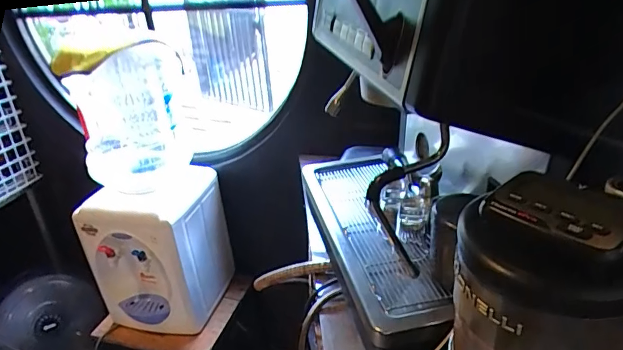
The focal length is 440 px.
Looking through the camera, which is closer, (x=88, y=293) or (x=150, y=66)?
(x=150, y=66)

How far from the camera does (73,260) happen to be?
156.3 cm

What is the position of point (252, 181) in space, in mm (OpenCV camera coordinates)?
(-188, 21, 1407)

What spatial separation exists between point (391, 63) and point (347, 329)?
447mm

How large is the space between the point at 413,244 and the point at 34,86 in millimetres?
1261

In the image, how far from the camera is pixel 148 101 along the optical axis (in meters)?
1.199

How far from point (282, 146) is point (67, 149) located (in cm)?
68.9

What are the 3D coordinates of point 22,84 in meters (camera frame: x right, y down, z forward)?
(-0.875, -0.275, 1.337)

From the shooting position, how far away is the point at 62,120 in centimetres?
133.6

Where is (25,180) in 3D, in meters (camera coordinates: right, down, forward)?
(-0.953, 0.020, 1.473)

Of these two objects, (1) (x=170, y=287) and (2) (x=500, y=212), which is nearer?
(2) (x=500, y=212)

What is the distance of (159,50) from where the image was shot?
3.624 feet

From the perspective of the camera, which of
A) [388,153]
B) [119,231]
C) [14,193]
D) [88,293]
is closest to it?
[388,153]

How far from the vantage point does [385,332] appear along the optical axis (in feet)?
1.507

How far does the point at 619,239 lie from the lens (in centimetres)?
24.9

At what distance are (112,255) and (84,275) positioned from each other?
0.501 metres

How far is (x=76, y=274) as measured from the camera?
61.50 inches

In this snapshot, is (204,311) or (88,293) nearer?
(204,311)

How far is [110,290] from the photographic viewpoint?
50.19 inches

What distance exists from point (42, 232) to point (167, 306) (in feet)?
2.032

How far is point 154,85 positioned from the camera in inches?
46.51

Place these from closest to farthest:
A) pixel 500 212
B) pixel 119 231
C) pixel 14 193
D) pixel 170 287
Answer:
1. pixel 500 212
2. pixel 119 231
3. pixel 170 287
4. pixel 14 193

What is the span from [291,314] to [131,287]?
1.976 ft
